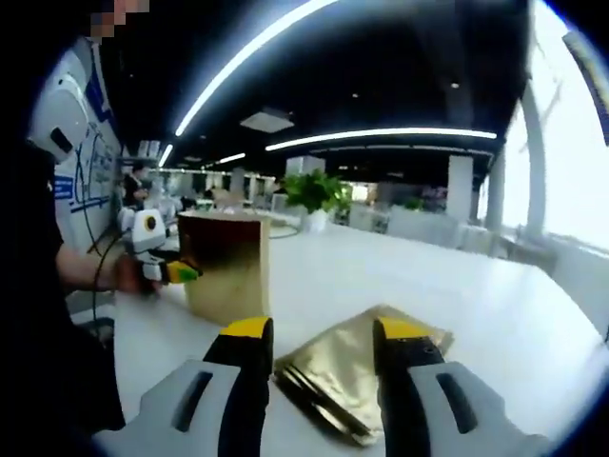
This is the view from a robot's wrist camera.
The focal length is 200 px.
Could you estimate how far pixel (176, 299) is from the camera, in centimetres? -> 26.4 cm
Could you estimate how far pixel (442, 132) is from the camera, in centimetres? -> 334.3 cm
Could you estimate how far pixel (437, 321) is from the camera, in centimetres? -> 27.6 cm
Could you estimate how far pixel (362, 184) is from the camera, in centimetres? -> 568.1 cm
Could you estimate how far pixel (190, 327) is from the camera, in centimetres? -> 20.8 cm
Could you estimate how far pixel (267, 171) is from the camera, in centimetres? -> 567.9 cm
